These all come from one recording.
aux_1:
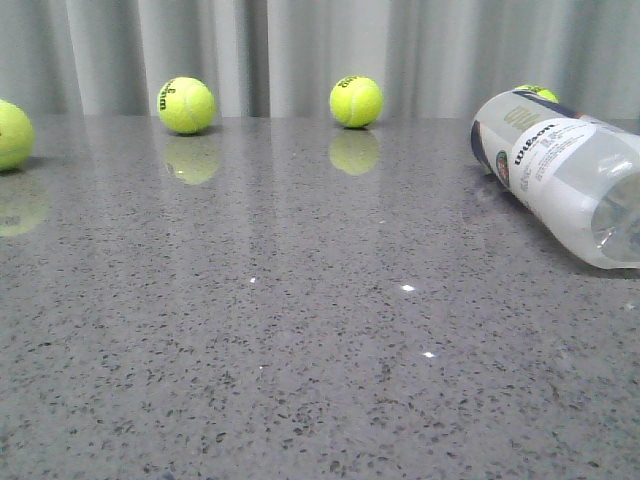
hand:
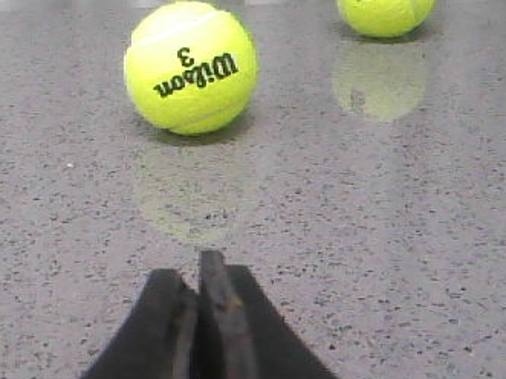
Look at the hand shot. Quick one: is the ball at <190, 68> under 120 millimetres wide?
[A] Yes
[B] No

[A]

